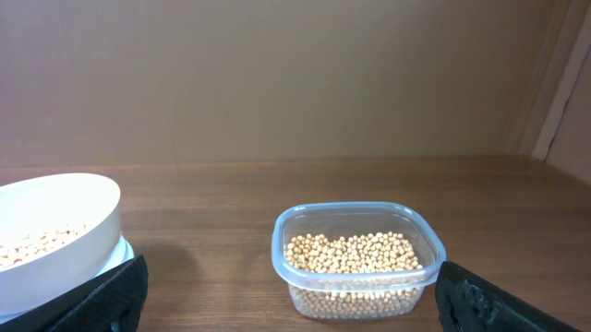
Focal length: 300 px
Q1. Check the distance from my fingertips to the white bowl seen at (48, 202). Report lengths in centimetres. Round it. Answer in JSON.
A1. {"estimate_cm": 38}

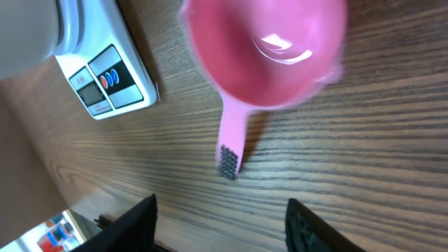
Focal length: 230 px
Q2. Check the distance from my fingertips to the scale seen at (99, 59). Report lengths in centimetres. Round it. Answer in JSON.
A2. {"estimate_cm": 20}

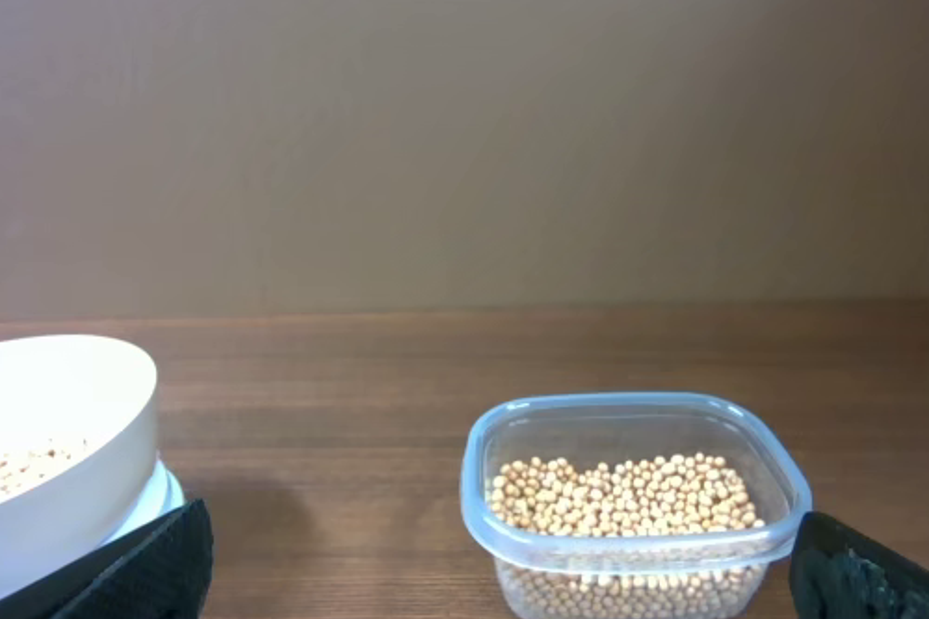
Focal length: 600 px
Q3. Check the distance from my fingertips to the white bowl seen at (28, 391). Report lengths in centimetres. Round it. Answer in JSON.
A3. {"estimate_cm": 38}

